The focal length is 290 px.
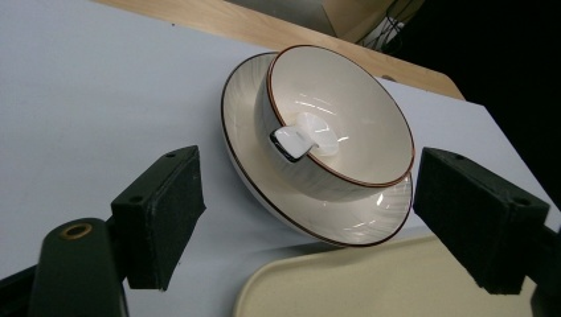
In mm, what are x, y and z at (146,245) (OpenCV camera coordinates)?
(-30, 20, 65)

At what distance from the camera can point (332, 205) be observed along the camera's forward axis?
8.93 inches

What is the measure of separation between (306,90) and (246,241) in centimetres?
12.2

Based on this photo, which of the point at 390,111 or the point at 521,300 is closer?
the point at 390,111

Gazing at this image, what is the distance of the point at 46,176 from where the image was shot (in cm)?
15.3

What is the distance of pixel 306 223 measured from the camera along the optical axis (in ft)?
0.603

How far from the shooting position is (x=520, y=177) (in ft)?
1.542

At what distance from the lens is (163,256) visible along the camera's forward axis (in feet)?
0.232

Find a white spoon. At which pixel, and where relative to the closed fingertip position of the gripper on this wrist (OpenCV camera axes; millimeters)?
[304,138], offset (2, -16, 24)

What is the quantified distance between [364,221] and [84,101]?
21.5 cm

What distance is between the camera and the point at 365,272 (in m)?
0.212

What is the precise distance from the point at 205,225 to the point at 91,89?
12.1 centimetres

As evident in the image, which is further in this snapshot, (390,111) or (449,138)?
(449,138)

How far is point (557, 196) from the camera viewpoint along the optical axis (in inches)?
37.62

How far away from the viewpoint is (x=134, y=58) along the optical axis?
22.2 centimetres

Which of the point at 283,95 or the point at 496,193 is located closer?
the point at 496,193

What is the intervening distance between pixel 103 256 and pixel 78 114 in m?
0.163

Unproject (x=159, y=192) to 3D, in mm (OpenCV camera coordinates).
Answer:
(-29, 8, 70)
